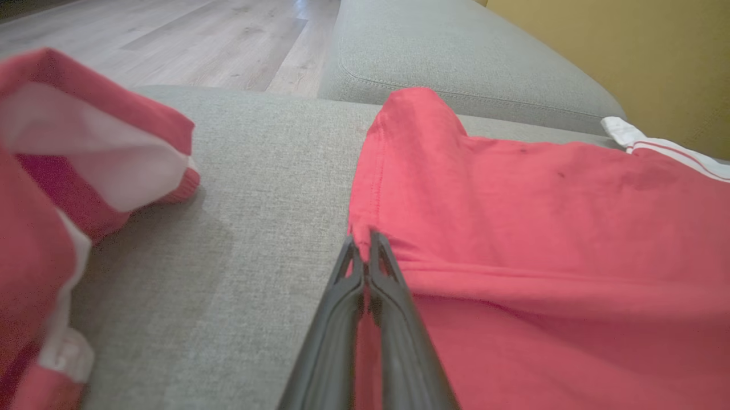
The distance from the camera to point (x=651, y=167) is 20cm.
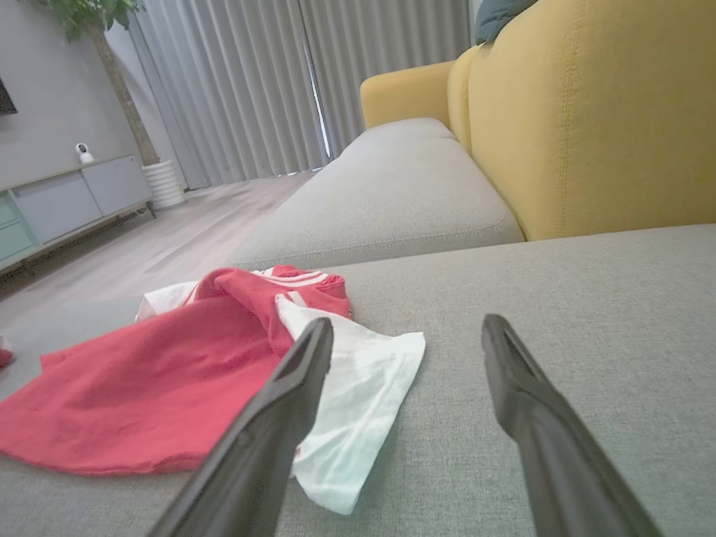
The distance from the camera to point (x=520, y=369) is 8cm.
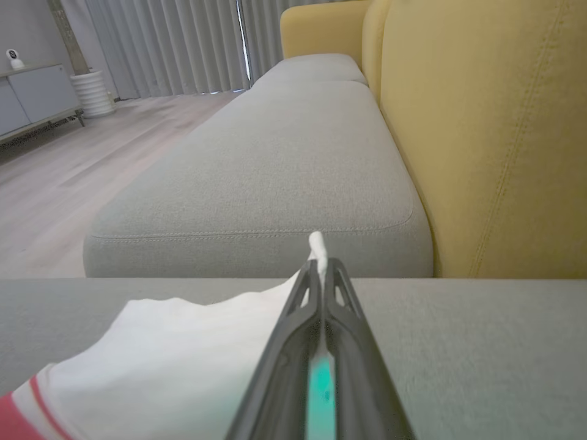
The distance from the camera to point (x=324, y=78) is 133cm.
